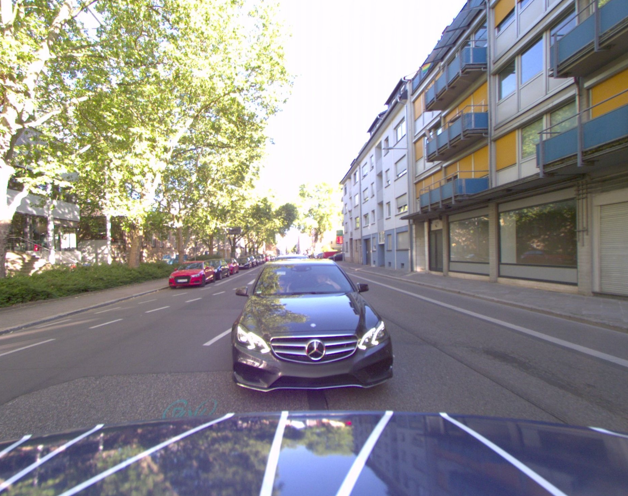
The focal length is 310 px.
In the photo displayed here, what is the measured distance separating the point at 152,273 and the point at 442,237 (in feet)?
57.8

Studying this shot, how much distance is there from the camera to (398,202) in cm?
2525

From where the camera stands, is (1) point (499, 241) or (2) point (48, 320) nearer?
(2) point (48, 320)

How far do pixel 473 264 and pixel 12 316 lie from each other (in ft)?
59.0

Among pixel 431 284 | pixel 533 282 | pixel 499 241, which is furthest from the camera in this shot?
pixel 431 284

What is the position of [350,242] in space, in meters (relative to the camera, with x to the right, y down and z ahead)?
(4.95, -0.67, 44.83)

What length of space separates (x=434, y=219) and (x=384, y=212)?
30.0 ft

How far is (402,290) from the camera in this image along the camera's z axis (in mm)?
14097

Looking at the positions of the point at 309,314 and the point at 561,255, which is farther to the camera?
the point at 561,255

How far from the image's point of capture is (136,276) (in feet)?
54.4

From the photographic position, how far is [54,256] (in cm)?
2133

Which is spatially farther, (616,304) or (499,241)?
(499,241)

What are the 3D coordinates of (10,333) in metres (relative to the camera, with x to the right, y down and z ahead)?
(-7.42, 2.07, 6.79)

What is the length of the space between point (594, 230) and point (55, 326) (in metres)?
15.4

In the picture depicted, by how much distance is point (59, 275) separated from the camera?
12.4m

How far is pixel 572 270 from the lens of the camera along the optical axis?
10.5 metres

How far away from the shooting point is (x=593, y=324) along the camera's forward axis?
7.12 meters

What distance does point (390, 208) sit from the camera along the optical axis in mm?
26595

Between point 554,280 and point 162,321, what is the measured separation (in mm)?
12408

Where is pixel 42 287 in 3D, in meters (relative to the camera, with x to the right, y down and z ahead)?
(-9.94, 1.43, 10.32)

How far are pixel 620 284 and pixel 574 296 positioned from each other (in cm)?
136

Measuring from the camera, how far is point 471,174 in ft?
50.9

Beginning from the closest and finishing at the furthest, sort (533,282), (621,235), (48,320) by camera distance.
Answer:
(48,320) < (621,235) < (533,282)
